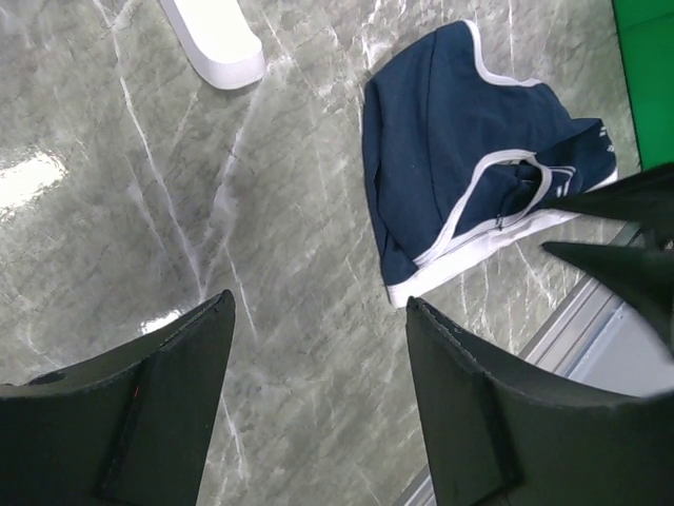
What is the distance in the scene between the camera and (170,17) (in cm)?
19.6

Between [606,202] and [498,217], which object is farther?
[498,217]

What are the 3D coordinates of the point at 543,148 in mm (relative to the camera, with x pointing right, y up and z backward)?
(160, 83, -315)

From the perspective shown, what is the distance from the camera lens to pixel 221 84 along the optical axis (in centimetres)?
19.6

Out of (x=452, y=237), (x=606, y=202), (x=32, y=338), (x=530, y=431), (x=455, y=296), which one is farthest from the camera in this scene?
(x=455, y=296)

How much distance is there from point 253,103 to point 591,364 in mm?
437

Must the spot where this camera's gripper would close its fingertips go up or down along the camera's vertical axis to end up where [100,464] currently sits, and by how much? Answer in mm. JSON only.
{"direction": "down", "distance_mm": 17}

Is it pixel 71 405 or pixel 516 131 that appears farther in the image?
pixel 516 131

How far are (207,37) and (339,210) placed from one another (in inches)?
4.71

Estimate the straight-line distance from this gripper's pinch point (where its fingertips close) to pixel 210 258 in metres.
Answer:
0.099

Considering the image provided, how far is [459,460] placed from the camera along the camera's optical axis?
0.086m

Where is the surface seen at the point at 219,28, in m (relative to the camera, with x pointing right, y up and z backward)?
(-0.055, 0.107, -0.193)

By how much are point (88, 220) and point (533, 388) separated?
0.198 m

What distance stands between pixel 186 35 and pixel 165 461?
0.600 feet

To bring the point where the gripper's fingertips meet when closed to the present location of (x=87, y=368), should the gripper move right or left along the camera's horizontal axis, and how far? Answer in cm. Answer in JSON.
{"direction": "left", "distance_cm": 4.4}

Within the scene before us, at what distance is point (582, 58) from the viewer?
37.7 centimetres

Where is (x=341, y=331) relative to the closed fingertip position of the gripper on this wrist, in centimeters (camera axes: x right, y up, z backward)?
(1.0, -3.3, -12.5)

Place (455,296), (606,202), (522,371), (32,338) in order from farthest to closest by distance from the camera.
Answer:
(455,296) > (606,202) > (32,338) > (522,371)

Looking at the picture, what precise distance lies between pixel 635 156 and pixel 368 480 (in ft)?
1.425

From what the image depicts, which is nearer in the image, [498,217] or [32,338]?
[32,338]

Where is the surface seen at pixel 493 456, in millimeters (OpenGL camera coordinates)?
(26, -33, -68)

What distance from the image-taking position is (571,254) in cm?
26.8

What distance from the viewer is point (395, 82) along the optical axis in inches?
10.08

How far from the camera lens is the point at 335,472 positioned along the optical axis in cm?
28.5

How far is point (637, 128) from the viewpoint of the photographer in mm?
434

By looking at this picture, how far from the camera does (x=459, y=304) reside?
0.329 m
